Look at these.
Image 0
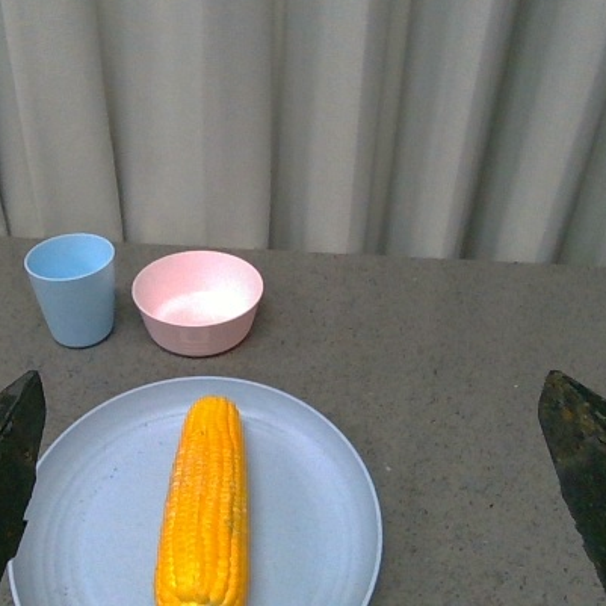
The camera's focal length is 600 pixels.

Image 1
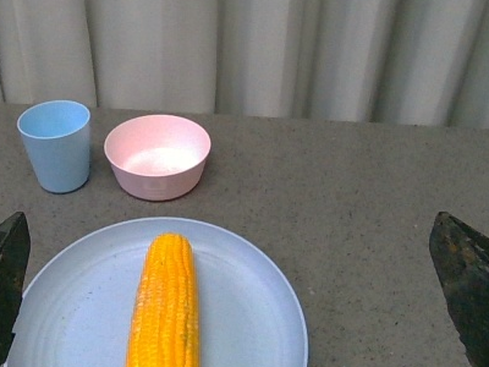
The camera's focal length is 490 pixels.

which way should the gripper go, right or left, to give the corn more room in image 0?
right
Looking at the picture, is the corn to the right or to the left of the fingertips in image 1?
left
